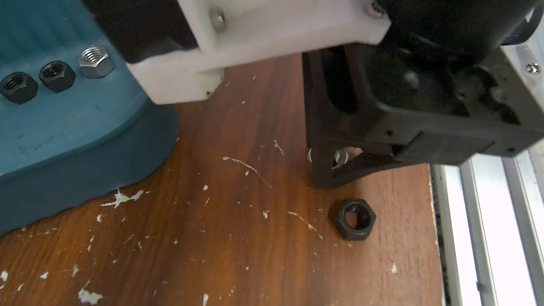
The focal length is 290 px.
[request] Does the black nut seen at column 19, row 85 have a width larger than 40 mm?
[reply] No
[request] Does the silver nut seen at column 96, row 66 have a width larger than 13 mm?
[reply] Yes
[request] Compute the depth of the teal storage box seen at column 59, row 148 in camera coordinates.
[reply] Looking through the camera, the teal storage box seen at column 59, row 148 is about 133 mm away.
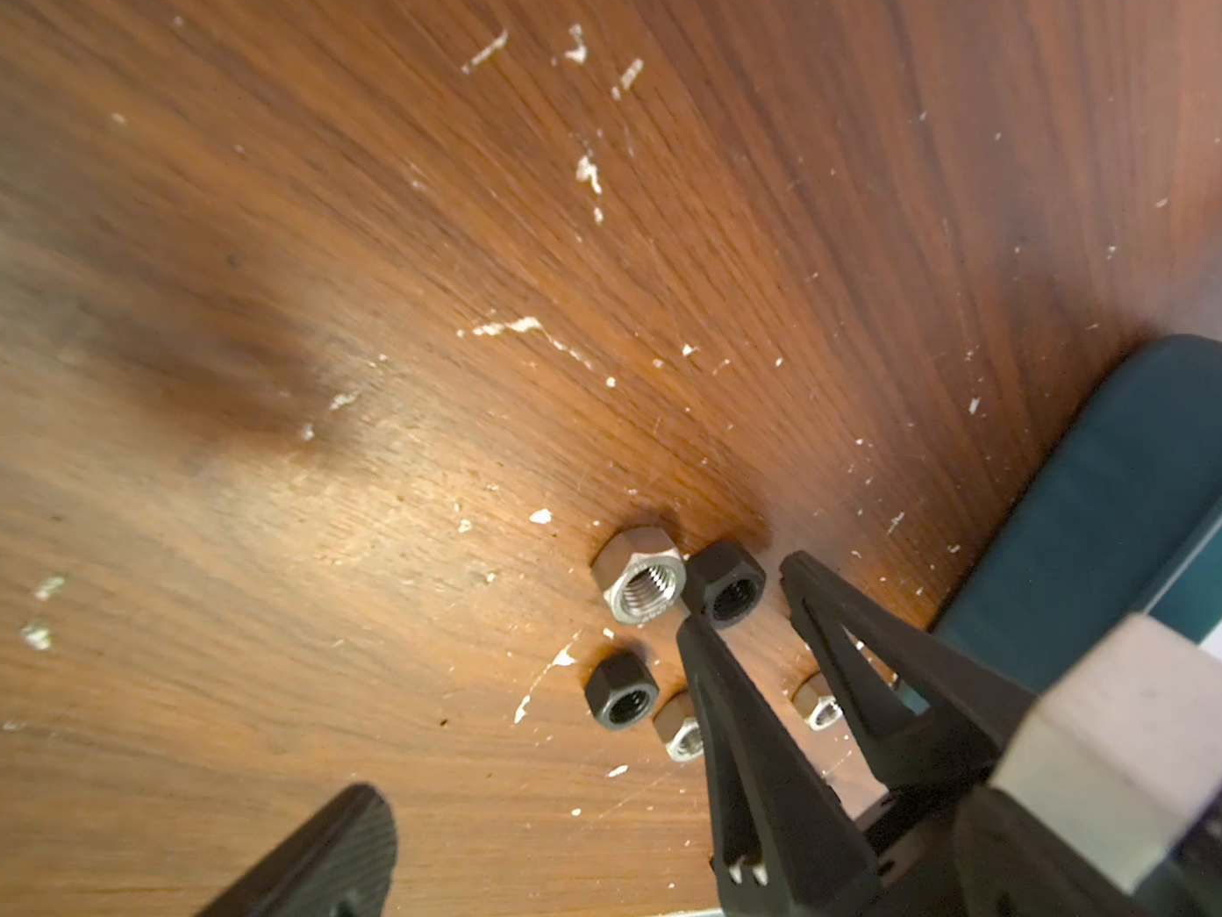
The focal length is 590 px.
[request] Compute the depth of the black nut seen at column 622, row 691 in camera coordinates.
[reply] Looking through the camera, the black nut seen at column 622, row 691 is about 188 mm away.
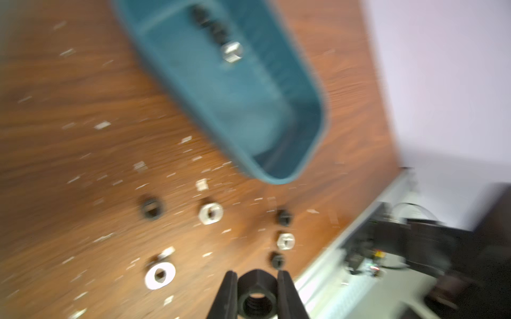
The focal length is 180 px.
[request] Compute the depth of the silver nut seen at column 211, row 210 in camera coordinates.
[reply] Looking through the camera, the silver nut seen at column 211, row 210 is about 240 mm away.
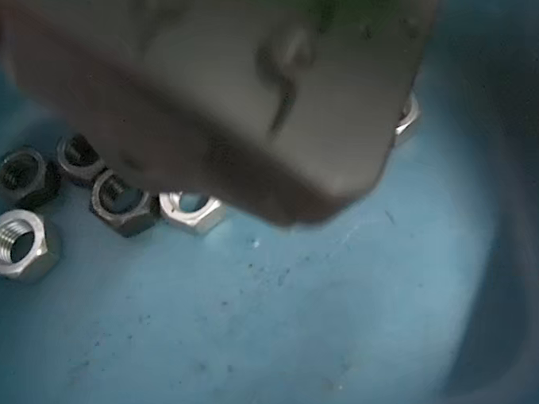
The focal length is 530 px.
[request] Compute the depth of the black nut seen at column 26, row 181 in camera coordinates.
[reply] Looking through the camera, the black nut seen at column 26, row 181 is about 218 mm away.
